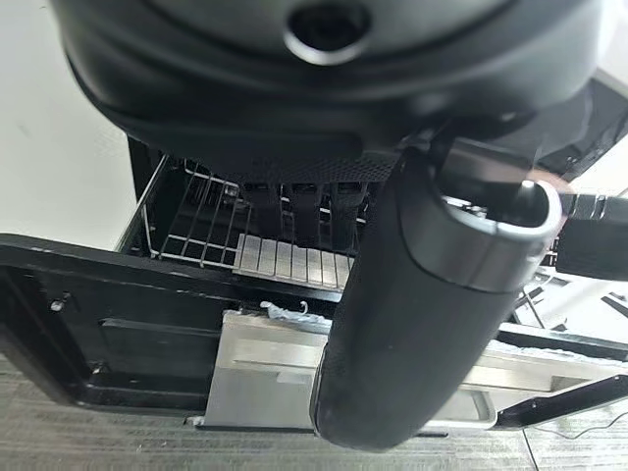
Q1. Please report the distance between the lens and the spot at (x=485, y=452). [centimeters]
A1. Approx. 73.8 centimeters.

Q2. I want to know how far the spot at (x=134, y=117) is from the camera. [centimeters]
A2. Approx. 5.5 centimeters.

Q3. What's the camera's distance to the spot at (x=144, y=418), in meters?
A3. Approx. 0.532 meters.

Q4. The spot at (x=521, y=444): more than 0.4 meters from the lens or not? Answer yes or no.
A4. Yes.

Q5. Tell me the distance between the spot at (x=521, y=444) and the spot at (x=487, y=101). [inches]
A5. Approx. 41.6 inches.

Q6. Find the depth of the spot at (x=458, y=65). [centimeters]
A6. Approx. 4.5 centimeters.

